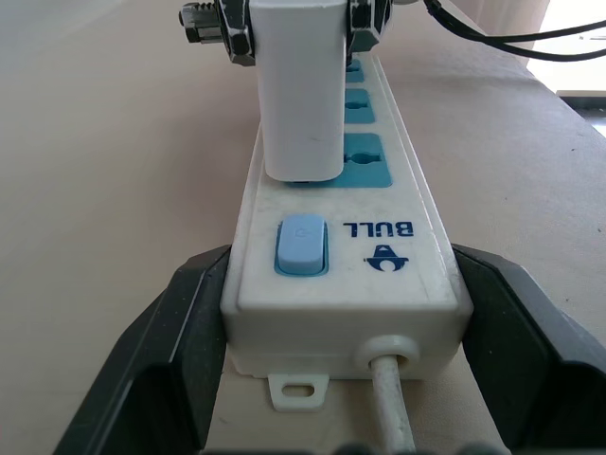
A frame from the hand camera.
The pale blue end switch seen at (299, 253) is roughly 0.4 inches across.
